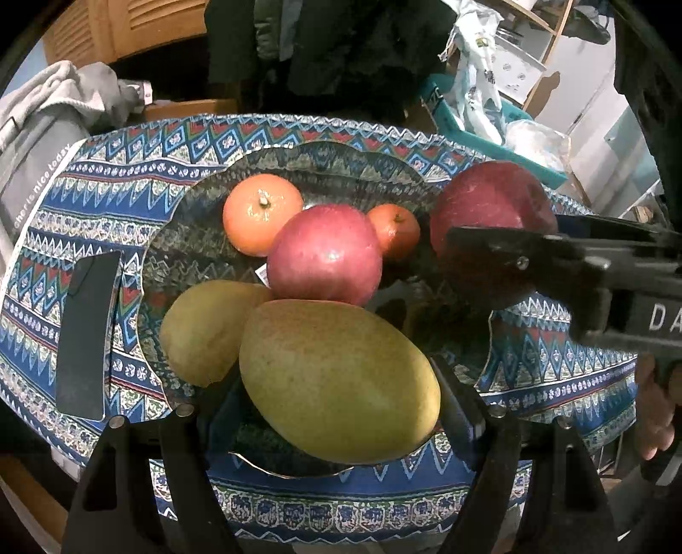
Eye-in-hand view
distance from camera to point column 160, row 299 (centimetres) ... 15.0
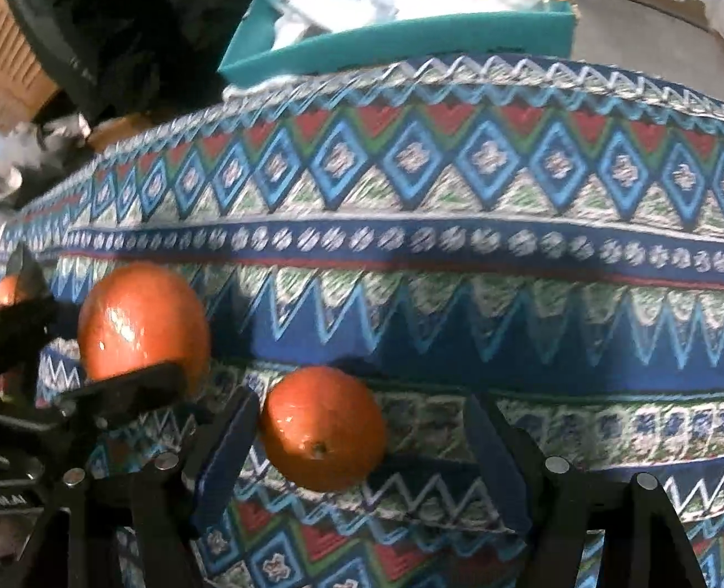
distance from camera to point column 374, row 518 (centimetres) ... 12.0
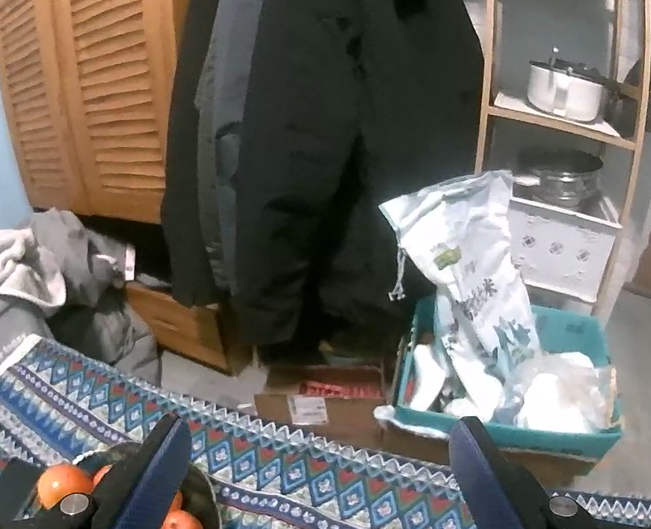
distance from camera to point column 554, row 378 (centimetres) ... 50.8
